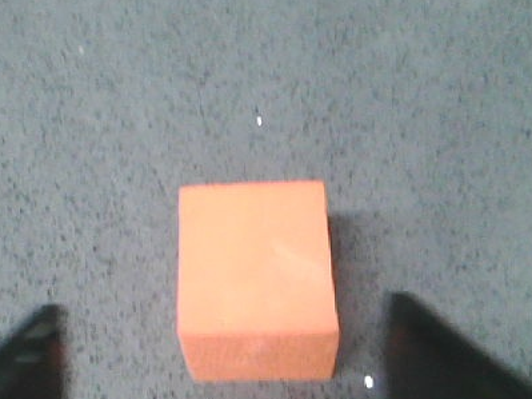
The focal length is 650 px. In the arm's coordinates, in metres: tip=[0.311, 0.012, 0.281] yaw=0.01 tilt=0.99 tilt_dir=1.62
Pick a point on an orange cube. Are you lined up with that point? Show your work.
Orange cube: at (255, 287)
Where the gripper would land, going straight down: below the picture
Error right in the picture ≈ 0.000 m
Error up in the picture ≈ 0.064 m
Picture right, in the arm's axes = (cos(yaw), sin(yaw)) = (cos(0.01), sin(0.01)) = (1.000, 0.010)
Picture up, in the arm's axes = (-sin(yaw), cos(yaw)) = (-0.010, 1.000)
Move = error right × picture right + error up × picture up = 0.000 × (1.000, 0.010) + 0.064 × (-0.010, 1.000) = (-0.001, 0.064) m
New position = tip + move = (0.311, 0.012) + (-0.001, 0.064) = (0.310, 0.076) m
Length of the move = √((-0.001)² + 0.064²) = 0.064 m
Lined up (within 0.02 m)? 0.064 ≥ 0.02, so no
